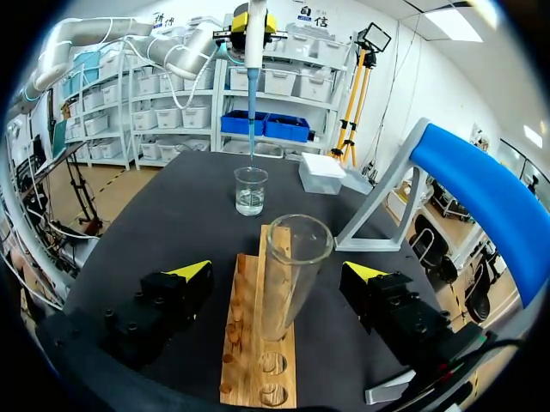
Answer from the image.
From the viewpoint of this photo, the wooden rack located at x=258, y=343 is 0.112 m away.
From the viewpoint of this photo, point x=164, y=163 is 1.831 m away.
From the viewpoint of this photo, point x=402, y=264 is 0.300 m away.
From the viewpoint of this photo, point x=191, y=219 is 0.333 m away.
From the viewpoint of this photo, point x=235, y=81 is 1.342 m away.
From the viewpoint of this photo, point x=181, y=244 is 0.279 m away.
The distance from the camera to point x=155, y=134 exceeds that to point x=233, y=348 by 1.746 m.
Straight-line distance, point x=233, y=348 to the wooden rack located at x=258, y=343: 0.074 m.
